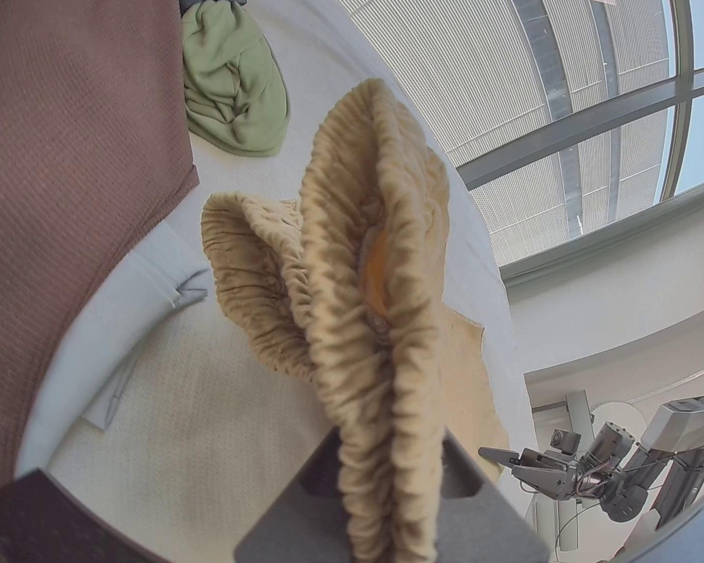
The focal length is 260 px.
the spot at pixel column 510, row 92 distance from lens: 92 centimeters.
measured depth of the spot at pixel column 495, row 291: 87 centimeters.
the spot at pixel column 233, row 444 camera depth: 11 centimeters.
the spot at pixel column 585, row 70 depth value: 69 centimeters.
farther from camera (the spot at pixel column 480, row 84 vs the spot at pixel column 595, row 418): The spot at pixel column 595, row 418.
